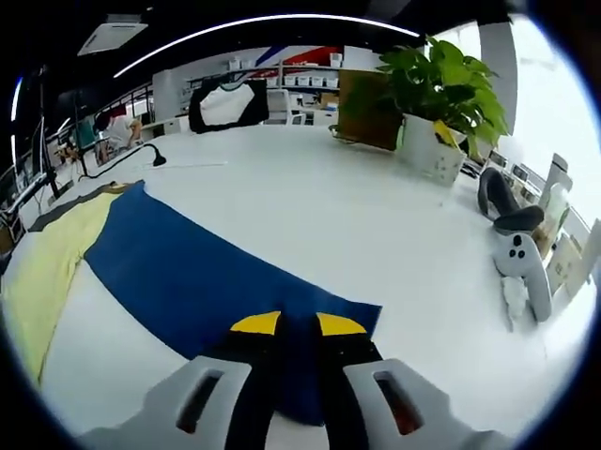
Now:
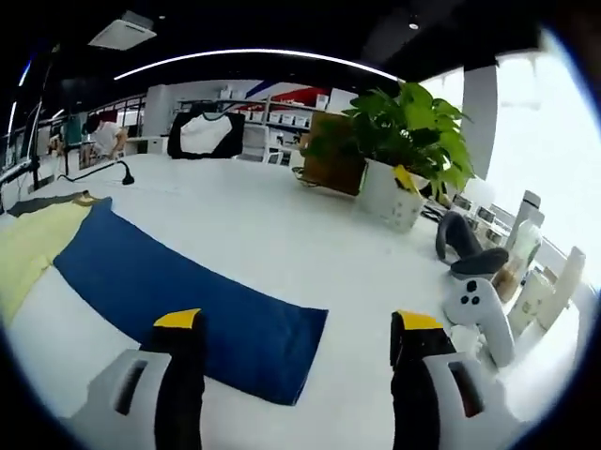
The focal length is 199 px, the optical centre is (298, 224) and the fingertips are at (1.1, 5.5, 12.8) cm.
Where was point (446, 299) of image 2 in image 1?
[494, 252]
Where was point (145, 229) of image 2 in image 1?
[179, 209]
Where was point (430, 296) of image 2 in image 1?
[482, 249]
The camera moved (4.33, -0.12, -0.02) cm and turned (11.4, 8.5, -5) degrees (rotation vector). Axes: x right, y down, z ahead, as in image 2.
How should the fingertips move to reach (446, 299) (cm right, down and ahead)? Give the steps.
Match in image 1: (494, 252)
Lens distortion: too large to triangulate
Depth by eye ≈ 19.3 cm
Right of the camera ≈ 19.5 cm
Down from the camera ≈ 9.9 cm
Offset = (right, down, depth) - fingertips = (19.5, 9.9, 19.3) - (1.1, 5.5, 12.8) = (18.4, 4.4, 6.5) cm
If I closed now, would that point be between the fingertips? no
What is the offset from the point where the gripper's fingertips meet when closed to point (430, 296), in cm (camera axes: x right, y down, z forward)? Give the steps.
Match in image 1: (482, 249)
Lens distortion: too large to triangulate
Depth by eye ≈ 19.7 cm
Right of the camera ≈ 16.6 cm
Down from the camera ≈ 9.1 cm
Offset = (right, down, depth) - fingertips = (16.6, 9.1, 19.7) - (1.1, 5.5, 12.8) = (15.5, 3.6, 6.9) cm
If I closed now, would that point be between the fingertips? no
